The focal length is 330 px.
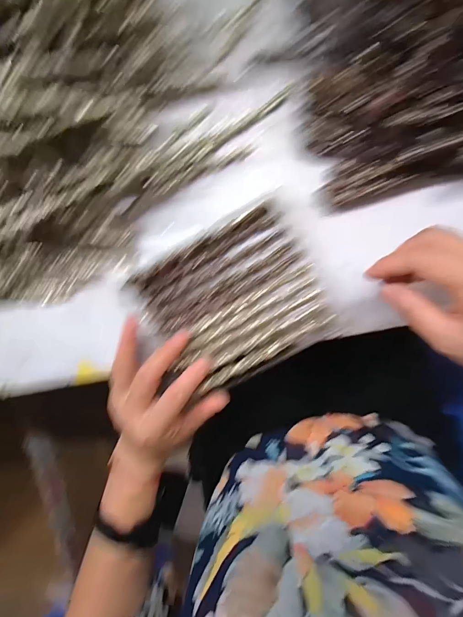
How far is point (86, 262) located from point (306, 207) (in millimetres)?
214

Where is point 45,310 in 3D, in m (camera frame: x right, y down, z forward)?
(-0.188, 0.002, 0.332)

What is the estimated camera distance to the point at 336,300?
303 millimetres

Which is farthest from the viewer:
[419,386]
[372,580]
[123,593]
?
[419,386]

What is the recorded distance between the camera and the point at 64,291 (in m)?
0.327

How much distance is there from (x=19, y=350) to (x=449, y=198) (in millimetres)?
448

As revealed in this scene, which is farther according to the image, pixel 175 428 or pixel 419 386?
pixel 419 386

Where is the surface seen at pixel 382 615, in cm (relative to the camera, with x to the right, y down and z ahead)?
(8.1, 16.5, 17.7)

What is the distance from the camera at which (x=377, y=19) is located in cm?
23.5

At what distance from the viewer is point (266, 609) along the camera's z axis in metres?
0.197

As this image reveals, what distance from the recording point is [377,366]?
55.6 cm

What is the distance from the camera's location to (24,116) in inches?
9.16

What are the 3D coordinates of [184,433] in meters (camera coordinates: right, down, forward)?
(-0.046, 0.120, 0.316)

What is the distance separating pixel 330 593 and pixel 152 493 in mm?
216

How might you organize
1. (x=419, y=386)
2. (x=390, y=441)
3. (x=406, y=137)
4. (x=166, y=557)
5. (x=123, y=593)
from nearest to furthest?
1. (x=406, y=137)
2. (x=390, y=441)
3. (x=123, y=593)
4. (x=166, y=557)
5. (x=419, y=386)

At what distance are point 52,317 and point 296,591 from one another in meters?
0.306

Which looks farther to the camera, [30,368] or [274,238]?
[30,368]

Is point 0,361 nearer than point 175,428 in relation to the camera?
No

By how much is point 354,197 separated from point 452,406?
0.374m

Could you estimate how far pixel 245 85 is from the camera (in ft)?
0.995

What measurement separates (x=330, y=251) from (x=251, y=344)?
0.114 meters

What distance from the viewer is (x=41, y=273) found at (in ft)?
1.057

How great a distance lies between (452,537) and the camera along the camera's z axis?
0.643 feet
